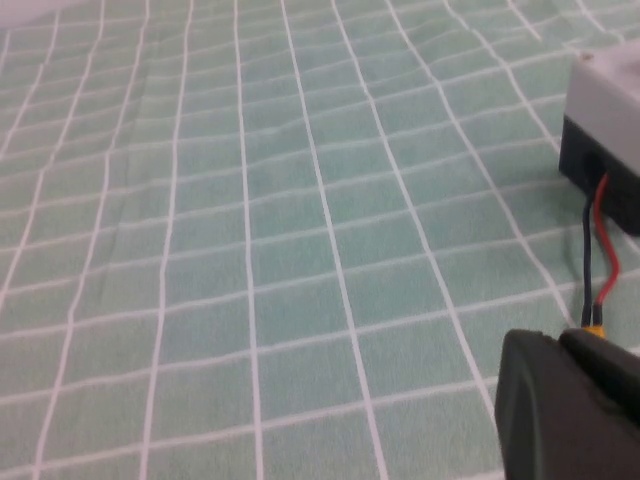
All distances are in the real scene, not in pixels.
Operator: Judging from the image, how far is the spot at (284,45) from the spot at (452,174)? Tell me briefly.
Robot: The distance is about 0.244 metres.
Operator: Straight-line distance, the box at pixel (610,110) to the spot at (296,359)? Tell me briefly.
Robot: I get 0.187 metres.
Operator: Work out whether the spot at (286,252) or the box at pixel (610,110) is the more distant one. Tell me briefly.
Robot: The spot at (286,252) is deeper.
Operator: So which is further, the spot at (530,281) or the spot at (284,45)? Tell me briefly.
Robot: I think the spot at (284,45).
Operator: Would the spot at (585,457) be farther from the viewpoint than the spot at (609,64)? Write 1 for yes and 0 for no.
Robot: 0
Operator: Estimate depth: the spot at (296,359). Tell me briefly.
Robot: 0.281 metres, roughly.
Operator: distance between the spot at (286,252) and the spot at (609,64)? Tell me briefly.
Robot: The distance is about 0.187 metres.
